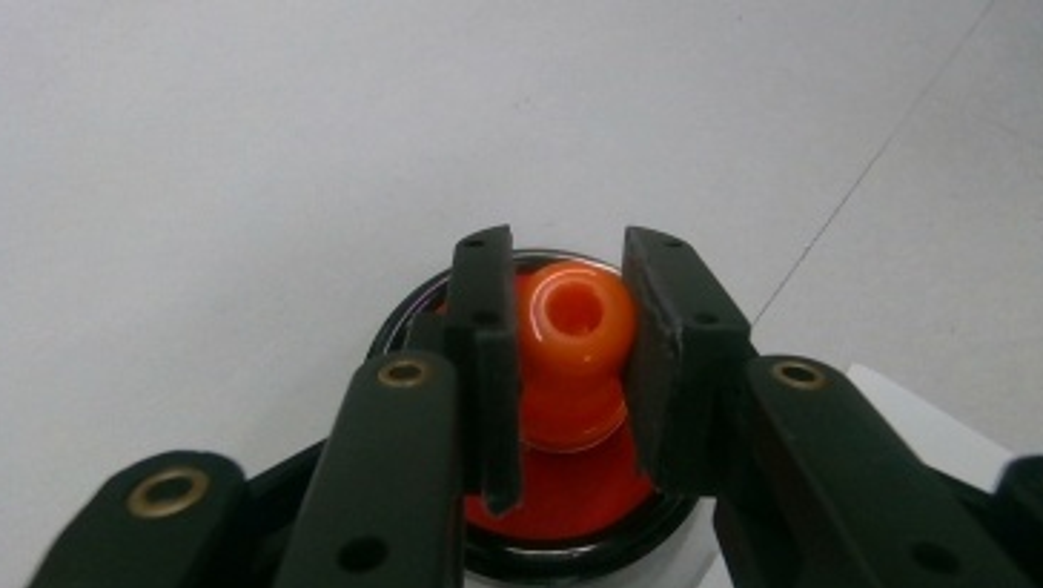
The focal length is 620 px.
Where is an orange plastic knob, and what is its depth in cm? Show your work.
Location: (577, 308)
Endpoints: (577, 262), (577, 448)
Size in pixels = 448 − 262 = 186 px
Real size ≈ 3.1 cm
Distance from the camera = focal length × real size ÷ size in pixels = 620 × 3.1 ÷ 186 = 10.3 cm
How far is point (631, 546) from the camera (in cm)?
10.4
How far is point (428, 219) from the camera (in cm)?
15.4
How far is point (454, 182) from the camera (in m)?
0.16
